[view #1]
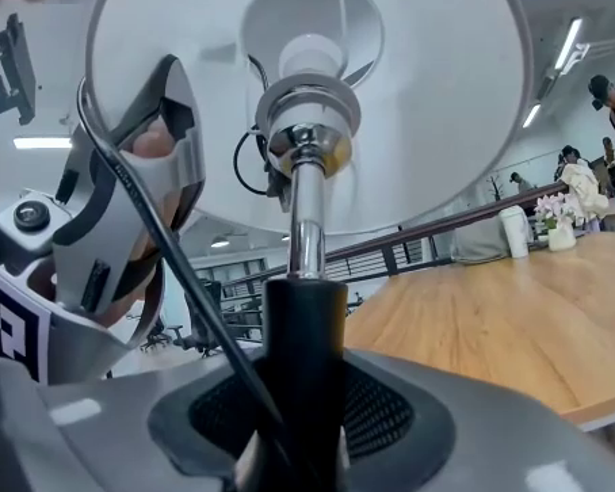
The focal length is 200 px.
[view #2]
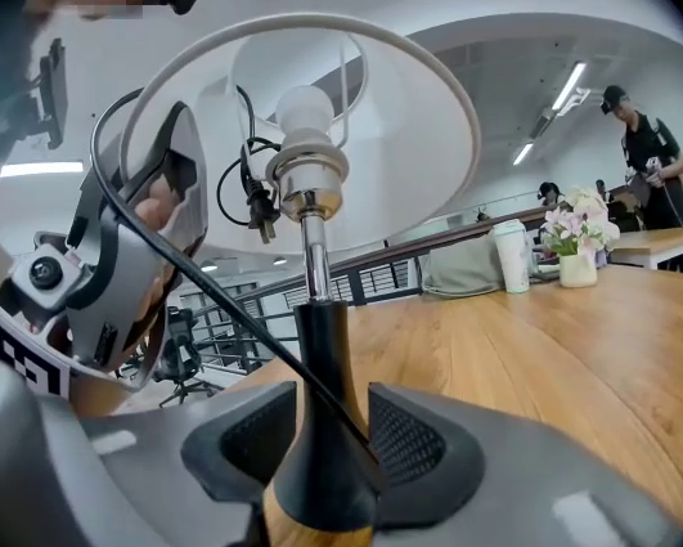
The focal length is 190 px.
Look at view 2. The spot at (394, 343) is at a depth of 36 cm.
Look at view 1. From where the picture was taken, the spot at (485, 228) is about 70 cm away.
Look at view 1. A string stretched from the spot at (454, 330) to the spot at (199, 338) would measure 210 cm.
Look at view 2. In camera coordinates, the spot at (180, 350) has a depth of 143 cm.
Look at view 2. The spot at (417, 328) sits 40 cm from the camera.
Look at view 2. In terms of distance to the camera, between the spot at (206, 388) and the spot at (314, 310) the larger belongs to the spot at (206, 388).
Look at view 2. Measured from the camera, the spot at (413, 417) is 6 cm away.
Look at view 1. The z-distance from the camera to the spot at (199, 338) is 176 cm.
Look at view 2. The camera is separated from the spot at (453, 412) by 6 cm.
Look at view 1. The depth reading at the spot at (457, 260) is 78 cm.
